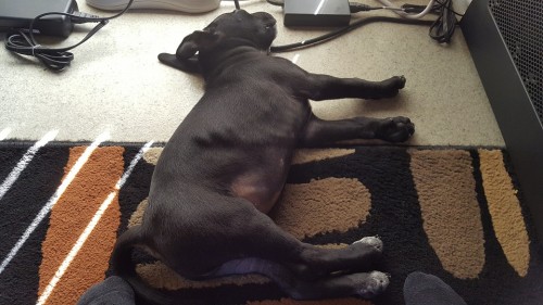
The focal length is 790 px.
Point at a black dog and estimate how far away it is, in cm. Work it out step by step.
Location: (251, 168)
Edges: (240, 272), (268, 14)
Size in pixels = √((268 − 240)² + (272 − 14)²) = 260 px
Real size ≈ 48.0 cm
Distance from the camera = focal length × real size / size in pixels = 790 × 48.0 / 260 = 145.8 cm
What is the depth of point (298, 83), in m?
1.602
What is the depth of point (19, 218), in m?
1.561
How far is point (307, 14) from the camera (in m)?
1.842
